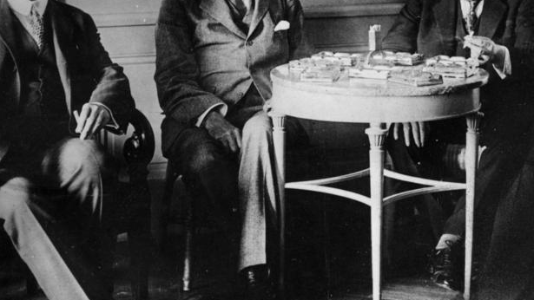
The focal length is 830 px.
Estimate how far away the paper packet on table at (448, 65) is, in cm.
242.2
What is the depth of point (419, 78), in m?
2.27
